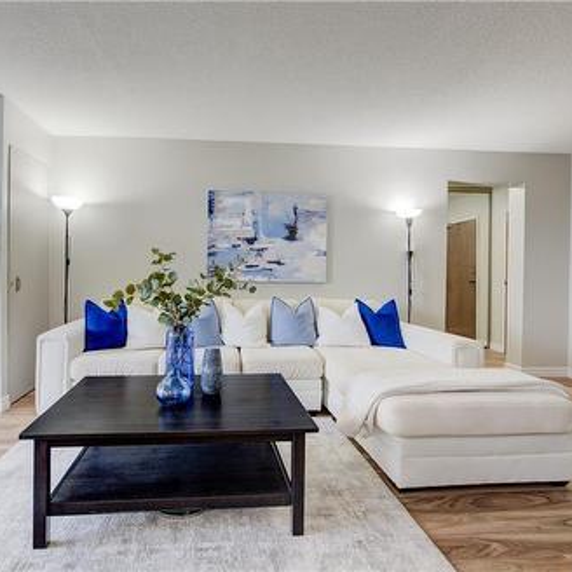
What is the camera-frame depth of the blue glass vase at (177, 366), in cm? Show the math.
Edge pixels: (174, 326), (174, 406)
Real size parallel to the image plane: about 38.7 cm
Apparent size = 406 - 326 = 80 px
Focal length: about 410 px
Distance = focal length * real size / apparent size = 410 * 38.7 / 80 = 198.3 cm
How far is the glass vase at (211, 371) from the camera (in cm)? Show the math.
Edge pixels: (213, 346), (209, 396)
Real size parallel to the image plane: about 25.7 cm
Apparent size = sqrt((213 - 209)^2 + (396 - 346)^2) = 50 px
Distance = focal length * real size / apparent size = 410 * 25.7 / 50 = 210.7 cm
